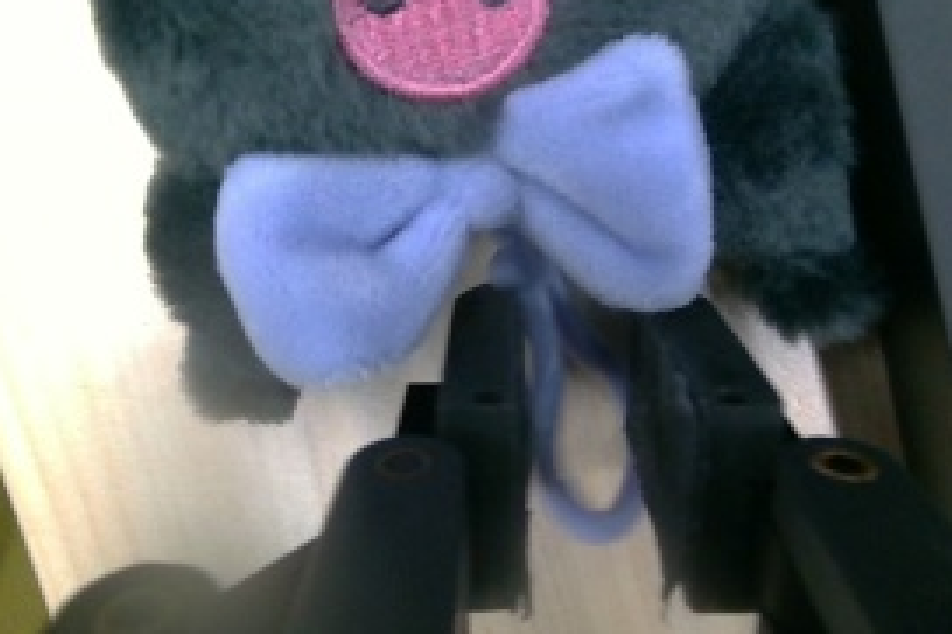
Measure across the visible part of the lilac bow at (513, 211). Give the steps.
True span ≈ 5.0 cm
Endpoints: (232, 292), (704, 157)
Span in pixels = √((704 - 232)² + (292 - 157)²) = 491 px
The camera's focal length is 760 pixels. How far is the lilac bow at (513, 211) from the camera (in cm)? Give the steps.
Depth = focal length · true span / span in pixels = 760 · 5.0 / 491 = 7.7 cm
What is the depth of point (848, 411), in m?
0.115
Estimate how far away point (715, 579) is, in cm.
7.5
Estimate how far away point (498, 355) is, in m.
0.082
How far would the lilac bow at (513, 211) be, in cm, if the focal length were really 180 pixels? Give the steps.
Depth = focal length · true span / span in pixels = 180 · 5.0 / 491 = 1.8 cm
